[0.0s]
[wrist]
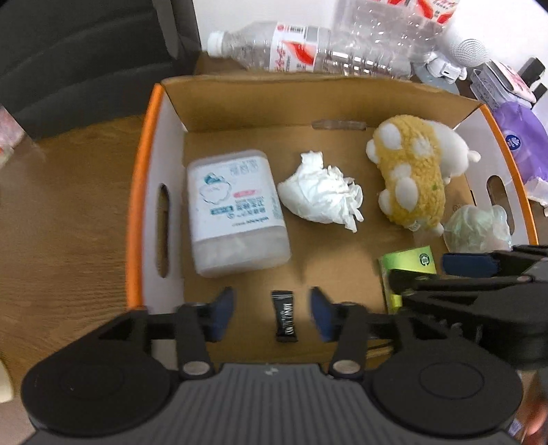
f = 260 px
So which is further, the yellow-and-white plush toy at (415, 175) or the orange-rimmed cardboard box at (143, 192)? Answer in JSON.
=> {"result": "yellow-and-white plush toy"}
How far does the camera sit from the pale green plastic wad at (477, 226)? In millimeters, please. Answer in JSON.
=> {"result_mm": 172}
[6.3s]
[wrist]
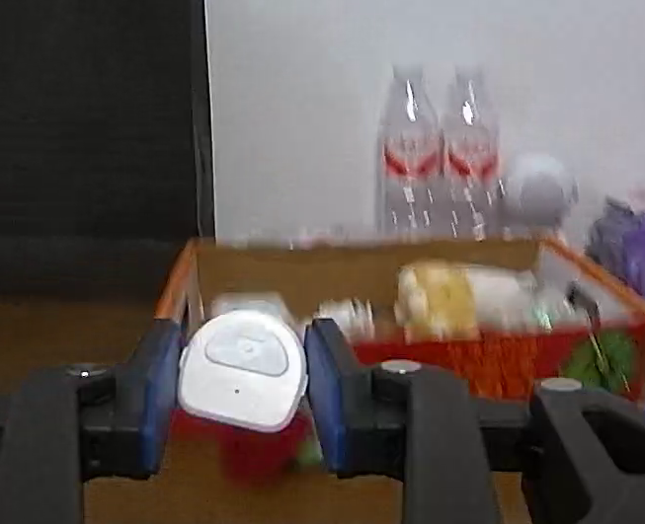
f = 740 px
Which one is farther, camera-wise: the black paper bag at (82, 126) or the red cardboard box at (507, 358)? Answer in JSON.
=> {"result": "black paper bag"}
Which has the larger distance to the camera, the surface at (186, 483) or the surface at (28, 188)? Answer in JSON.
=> {"result": "surface at (28, 188)"}
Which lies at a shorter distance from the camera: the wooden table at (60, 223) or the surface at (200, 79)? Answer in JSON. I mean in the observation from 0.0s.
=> {"result": "surface at (200, 79)"}
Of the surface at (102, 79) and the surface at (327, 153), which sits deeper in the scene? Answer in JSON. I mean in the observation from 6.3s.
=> {"result": "surface at (327, 153)"}
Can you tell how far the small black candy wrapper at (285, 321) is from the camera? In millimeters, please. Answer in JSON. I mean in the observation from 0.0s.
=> {"result_mm": 183}
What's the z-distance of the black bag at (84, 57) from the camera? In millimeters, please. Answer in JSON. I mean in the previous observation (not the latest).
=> {"result_mm": 154}
